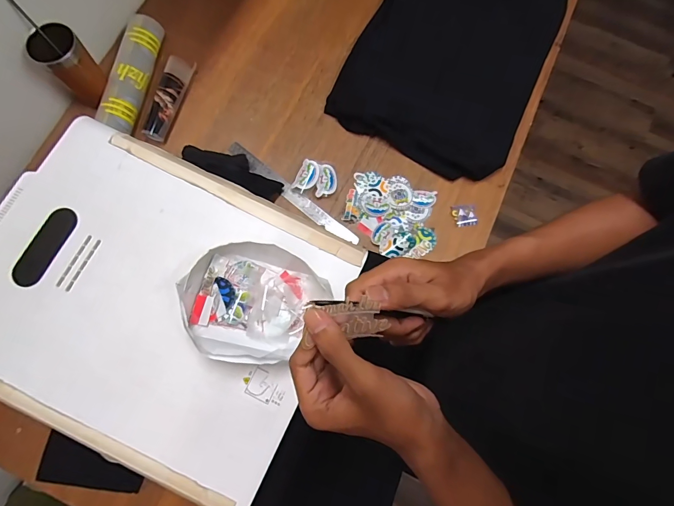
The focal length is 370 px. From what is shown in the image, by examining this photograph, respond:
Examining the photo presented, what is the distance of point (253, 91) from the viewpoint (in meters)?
0.793

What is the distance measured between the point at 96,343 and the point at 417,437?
450 mm

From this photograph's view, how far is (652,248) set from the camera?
29.5cm

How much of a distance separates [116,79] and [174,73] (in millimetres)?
108

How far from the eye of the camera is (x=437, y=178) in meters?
0.770

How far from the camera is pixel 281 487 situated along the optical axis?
1.838ft

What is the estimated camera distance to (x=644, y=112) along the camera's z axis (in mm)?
1793

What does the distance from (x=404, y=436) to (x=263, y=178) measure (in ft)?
1.906

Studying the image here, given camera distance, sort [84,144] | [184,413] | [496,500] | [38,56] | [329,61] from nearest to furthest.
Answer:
[496,500], [184,413], [84,144], [38,56], [329,61]

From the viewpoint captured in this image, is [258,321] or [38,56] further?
[38,56]

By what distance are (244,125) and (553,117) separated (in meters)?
1.596

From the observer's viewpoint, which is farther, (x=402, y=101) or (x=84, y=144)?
(x=402, y=101)

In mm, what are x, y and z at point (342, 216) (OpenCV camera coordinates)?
(11, -72, 740)

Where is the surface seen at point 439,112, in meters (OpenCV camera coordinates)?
(0.237, -0.324, 0.861)

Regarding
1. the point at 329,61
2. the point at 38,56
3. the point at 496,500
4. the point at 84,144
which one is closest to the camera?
the point at 496,500

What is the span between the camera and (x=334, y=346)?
0.859ft

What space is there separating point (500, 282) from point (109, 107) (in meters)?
0.754

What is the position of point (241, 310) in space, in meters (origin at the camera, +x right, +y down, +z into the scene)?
(-0.130, 0.079, 0.510)

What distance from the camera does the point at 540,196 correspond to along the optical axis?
163.5 cm

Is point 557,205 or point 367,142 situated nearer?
point 367,142

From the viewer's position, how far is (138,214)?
54.6 centimetres

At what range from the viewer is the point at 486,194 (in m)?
0.771

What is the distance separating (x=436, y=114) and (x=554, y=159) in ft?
3.702
